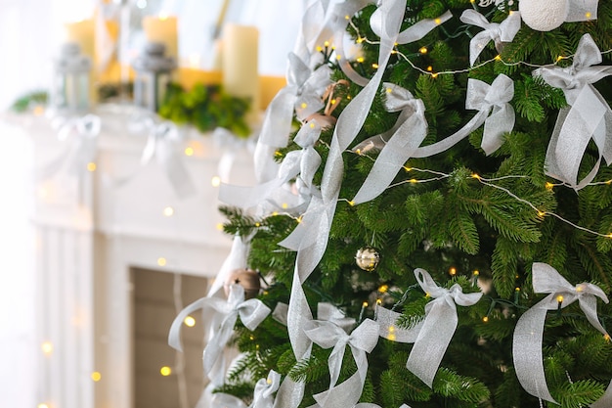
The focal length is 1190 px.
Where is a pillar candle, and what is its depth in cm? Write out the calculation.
Location: (241, 64)
Edges: (237, 24), (251, 117)
Apparent size = √((251 − 237)² + (117 − 24)²) = 94 px
True size ≈ 21.4 cm
Depth = focal length × true size / apparent size = 1190 × 21.4 / 94 = 270.9 cm
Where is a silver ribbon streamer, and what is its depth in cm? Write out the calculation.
Location: (579, 114)
Edges: (573, 187), (585, 34)
Apparent size = √((585 − 573)² + (187 − 34)²) = 153 px
True size ≈ 21.2 cm
Depth = focal length × true size / apparent size = 1190 × 21.2 / 153 = 164.9 cm
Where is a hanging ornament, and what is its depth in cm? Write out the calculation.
Location: (244, 282)
Edges: (226, 279), (260, 285)
Apparent size = √((260 − 226)² + (285 − 279)²) = 35 px
True size ≈ 5.7 cm
Depth = focal length × true size / apparent size = 1190 × 5.7 / 35 = 193.8 cm
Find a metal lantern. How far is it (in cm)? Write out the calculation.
Location: (152, 75)
Edges: (147, 109), (157, 42)
Apparent size = √((157 − 147)² + (109 − 42)²) = 68 px
True size ≈ 15.7 cm
Depth = focal length × true size / apparent size = 1190 × 15.7 / 68 = 274.8 cm
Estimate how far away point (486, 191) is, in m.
1.709
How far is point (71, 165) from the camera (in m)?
2.894
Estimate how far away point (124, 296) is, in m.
3.033
